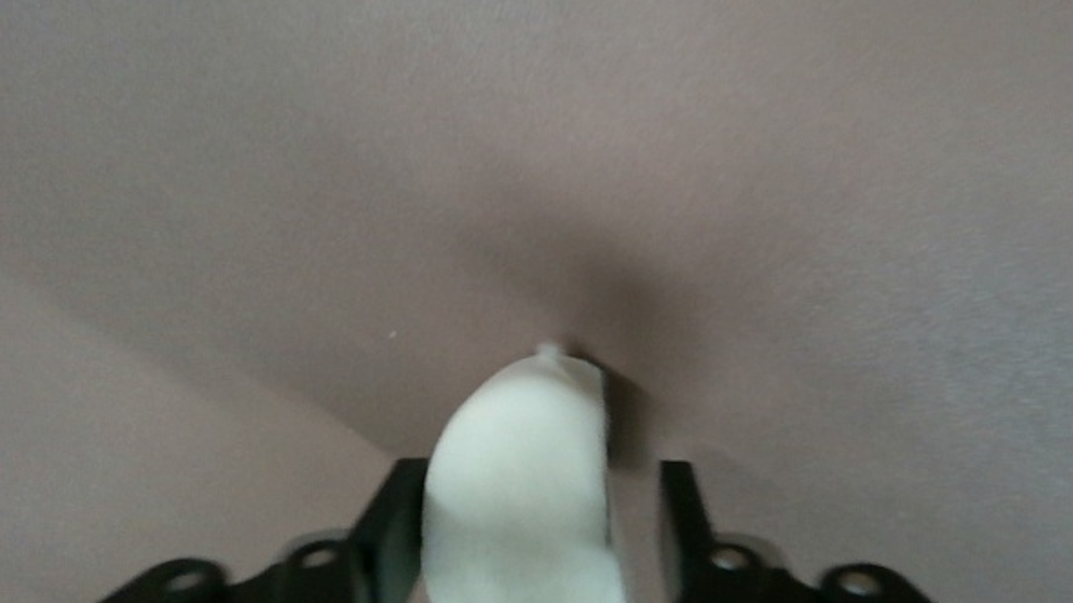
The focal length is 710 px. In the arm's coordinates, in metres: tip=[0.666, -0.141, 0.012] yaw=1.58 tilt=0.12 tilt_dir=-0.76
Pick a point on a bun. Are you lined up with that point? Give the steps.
Bun: at (528, 531)
Going straight down, the gripper lands at: (541, 523)
Gap right in the picture ≈ 0.002 m
Gap up in the picture ≈ 0.015 m
Picture right, in the arm's axes = (cos(yaw), sin(yaw)) = (cos(1.58), sin(1.58)) = (-0.009, 1.000)
Picture up, in the arm's axes = (-sin(yaw), cos(yaw)) = (-1.000, -0.009)
Move = gap right · picture right + gap up · picture up = 0.002 · (-0.009, 1.000) + 0.015 · (-1.000, -0.009) = (-0.015, 0.002) m
Goal = tip + move = (0.666, -0.141) + (-0.015, 0.002) = (0.651, -0.139) m
Distance to move = √((-0.015)² + 0.002²) = 0.015 m
Lined up (within 0.02 m)? 0.015 < 0.02, so yes
